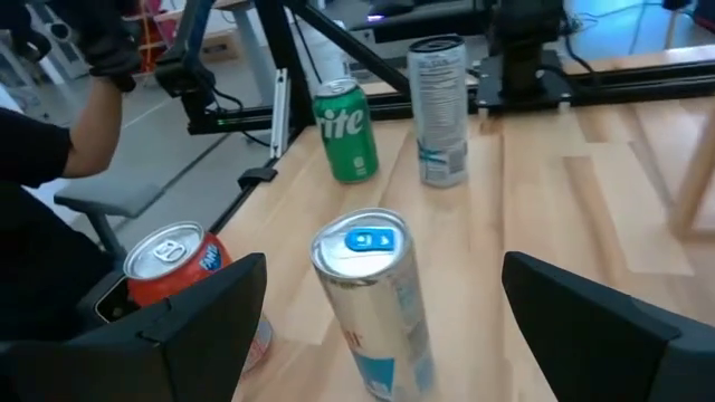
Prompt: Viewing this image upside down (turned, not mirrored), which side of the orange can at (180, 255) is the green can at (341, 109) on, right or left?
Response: left

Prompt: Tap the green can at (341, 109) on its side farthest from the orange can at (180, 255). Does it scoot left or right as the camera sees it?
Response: left

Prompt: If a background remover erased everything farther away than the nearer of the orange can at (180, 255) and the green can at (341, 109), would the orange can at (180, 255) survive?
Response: yes

